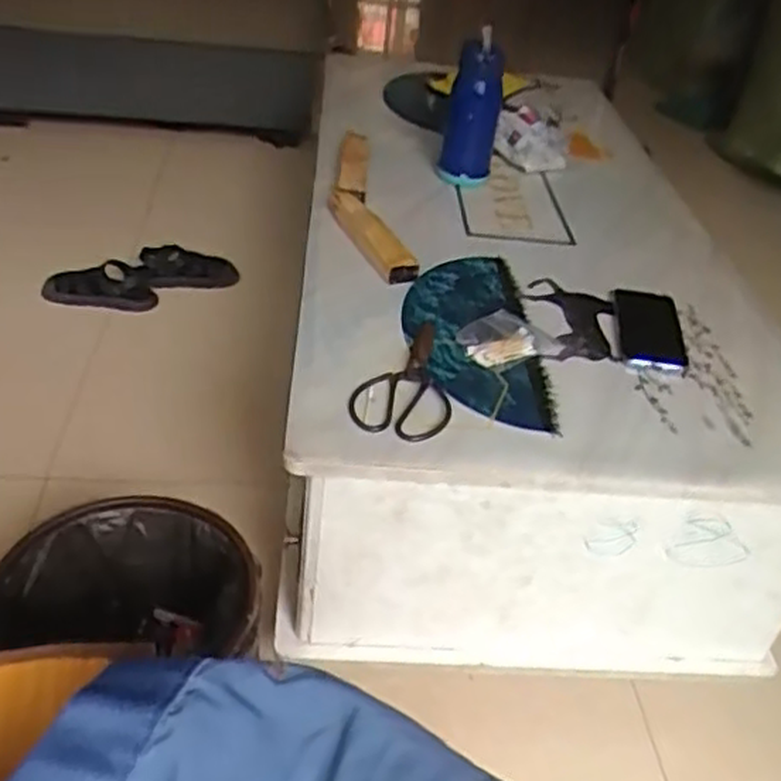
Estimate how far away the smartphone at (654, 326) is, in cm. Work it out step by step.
Edge pixels: (649, 292), (649, 368)
Physical size across the view: about 9.1 cm
Size in the image = 368 - 292 = 76 px
Focal length: about 810 px
Distance = focal length * physical size / size in the image = 810 * 9.1 / 76 = 97.0 cm
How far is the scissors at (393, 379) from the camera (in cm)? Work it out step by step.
Edge pixels: (348, 411), (434, 327)
Physical size across the view: about 12.6 cm
Size in the image = sqrt((434 - 348)^2 + (411 - 327)^2) = 120 px
Distance = focal length * physical size / size in the image = 810 * 12.6 / 120 = 85.0 cm
